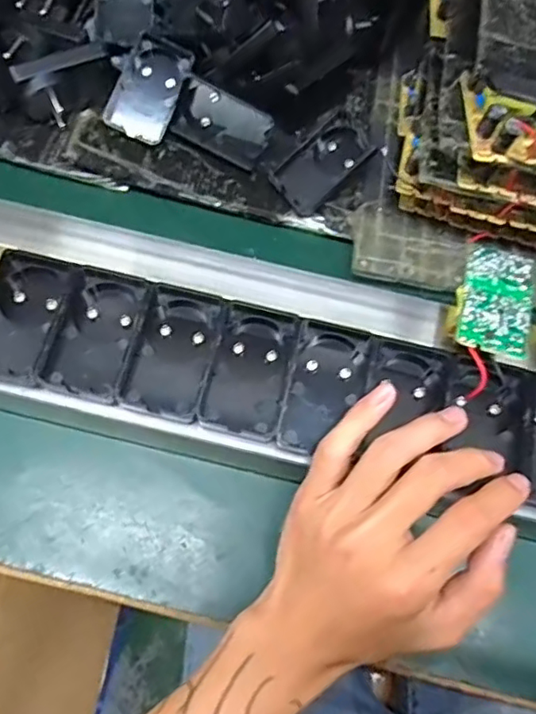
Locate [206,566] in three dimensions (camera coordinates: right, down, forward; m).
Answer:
(-0.036, 0.124, 0.346)

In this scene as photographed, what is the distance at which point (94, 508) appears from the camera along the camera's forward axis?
0.351 m

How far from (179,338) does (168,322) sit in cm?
1.1

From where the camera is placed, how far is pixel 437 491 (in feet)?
0.870

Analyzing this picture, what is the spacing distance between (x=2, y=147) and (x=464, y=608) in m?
0.423

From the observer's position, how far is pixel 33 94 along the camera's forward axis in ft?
1.313

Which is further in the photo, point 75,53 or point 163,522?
point 75,53

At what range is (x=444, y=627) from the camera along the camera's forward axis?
10.91 inches

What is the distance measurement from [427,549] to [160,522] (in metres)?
0.164

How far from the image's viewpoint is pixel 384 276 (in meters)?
0.406

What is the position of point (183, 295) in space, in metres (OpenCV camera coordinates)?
(-0.048, -0.035, 0.328)

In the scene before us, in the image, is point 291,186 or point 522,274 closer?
point 522,274

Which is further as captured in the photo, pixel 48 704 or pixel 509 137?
pixel 48 704

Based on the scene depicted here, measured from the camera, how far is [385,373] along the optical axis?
1.079 ft

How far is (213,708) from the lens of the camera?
0.289 meters

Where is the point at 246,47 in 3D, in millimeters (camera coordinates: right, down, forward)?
(-16, -226, 420)

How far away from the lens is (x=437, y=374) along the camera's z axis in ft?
1.072

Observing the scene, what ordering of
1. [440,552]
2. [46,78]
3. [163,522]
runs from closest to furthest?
1. [440,552]
2. [163,522]
3. [46,78]

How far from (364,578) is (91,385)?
165 mm

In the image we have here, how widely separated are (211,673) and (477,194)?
313 millimetres

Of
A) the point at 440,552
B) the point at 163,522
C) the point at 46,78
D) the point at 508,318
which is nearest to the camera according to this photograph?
the point at 440,552

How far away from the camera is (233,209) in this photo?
0.421 m

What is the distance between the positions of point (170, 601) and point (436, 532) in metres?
0.165
